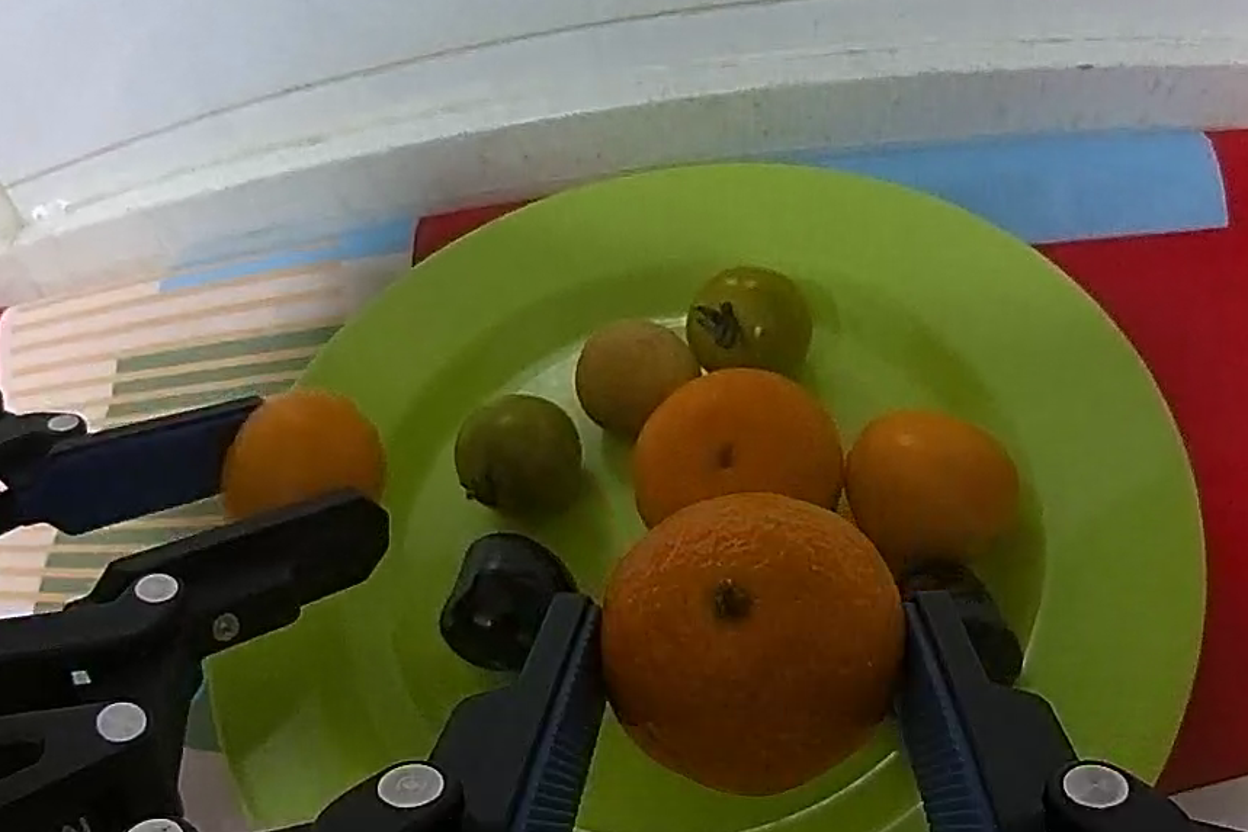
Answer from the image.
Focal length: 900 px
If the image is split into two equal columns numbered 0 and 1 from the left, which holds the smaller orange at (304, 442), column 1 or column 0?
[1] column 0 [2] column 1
1
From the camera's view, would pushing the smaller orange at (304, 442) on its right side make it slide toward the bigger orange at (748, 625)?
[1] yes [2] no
2
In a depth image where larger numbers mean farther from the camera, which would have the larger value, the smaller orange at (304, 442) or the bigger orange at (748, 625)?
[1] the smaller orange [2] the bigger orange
1
